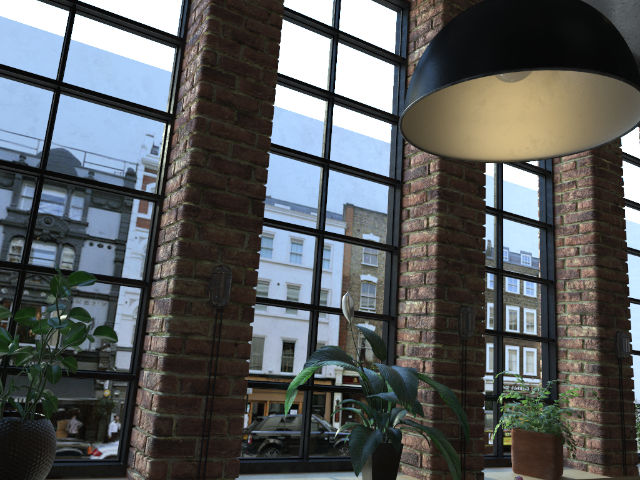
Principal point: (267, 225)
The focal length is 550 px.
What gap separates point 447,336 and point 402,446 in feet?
1.80

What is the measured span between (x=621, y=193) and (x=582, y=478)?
5.43ft

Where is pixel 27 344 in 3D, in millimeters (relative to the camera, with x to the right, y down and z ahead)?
(-816, 403, 1877)

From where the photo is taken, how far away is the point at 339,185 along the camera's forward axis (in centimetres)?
263

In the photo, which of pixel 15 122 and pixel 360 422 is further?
pixel 360 422

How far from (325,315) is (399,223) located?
619mm

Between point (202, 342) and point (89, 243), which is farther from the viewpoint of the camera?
point (89, 243)

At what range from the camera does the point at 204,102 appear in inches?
79.3

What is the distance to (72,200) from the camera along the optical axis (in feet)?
6.63

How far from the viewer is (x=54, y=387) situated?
1898mm

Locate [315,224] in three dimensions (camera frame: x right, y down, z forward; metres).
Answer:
(0.22, -0.01, 2.54)

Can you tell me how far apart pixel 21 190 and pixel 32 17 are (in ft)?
2.16

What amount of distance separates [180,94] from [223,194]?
1.63ft

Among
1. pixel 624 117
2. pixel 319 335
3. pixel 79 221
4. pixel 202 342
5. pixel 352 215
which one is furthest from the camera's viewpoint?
pixel 352 215

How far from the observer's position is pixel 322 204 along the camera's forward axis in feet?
8.38

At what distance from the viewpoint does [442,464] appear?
2314 millimetres

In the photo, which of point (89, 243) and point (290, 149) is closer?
point (89, 243)

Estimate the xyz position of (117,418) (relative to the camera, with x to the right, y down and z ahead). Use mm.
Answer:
(-538, 694, 1984)

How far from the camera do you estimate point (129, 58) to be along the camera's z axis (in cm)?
221

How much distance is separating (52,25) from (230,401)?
1.53 metres

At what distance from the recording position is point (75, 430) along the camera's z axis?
1.91 metres

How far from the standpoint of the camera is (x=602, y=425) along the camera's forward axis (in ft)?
9.53

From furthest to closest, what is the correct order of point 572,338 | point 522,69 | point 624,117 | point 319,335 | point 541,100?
point 572,338
point 319,335
point 541,100
point 624,117
point 522,69
